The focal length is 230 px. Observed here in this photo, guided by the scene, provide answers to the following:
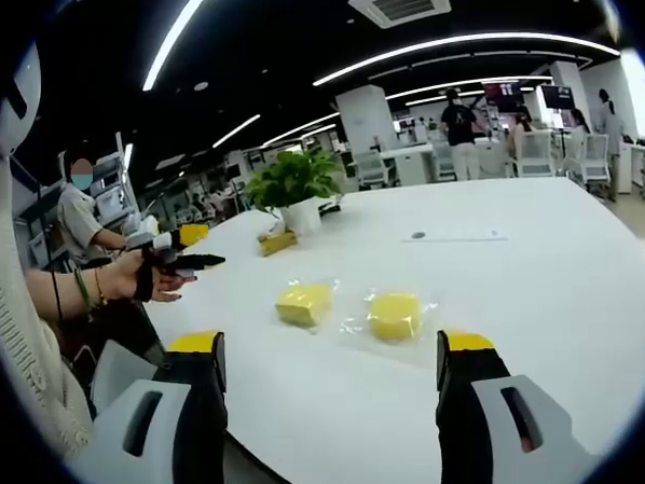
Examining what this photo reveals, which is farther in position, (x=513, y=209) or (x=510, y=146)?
(x=510, y=146)

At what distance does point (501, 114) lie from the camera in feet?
6.73

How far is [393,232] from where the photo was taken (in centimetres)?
66.4

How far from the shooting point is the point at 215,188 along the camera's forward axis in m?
5.51

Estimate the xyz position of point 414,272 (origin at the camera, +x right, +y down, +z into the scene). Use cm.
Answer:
(19.2, 6.4, 44.7)

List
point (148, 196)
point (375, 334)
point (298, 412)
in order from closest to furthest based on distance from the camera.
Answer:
1. point (298, 412)
2. point (375, 334)
3. point (148, 196)

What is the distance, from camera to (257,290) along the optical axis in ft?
1.92

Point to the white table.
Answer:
(545, 260)

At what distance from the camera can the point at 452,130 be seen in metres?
2.21

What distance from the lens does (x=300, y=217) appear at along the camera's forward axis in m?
0.84

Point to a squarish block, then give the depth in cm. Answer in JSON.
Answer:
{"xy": [303, 302], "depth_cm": 40.9}

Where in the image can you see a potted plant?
[291,192]

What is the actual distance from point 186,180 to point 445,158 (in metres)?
5.91

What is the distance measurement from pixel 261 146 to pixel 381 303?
19.550 feet

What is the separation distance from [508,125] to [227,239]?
11.796 feet

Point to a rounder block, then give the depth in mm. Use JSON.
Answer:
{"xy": [396, 316], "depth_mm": 304}

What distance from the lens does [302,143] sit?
5436mm

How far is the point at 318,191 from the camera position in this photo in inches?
31.62

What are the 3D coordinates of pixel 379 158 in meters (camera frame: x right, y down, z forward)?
(0.876, -1.292, 3.303)

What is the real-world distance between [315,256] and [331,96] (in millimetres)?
5726

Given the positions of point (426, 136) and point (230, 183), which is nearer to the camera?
point (426, 136)
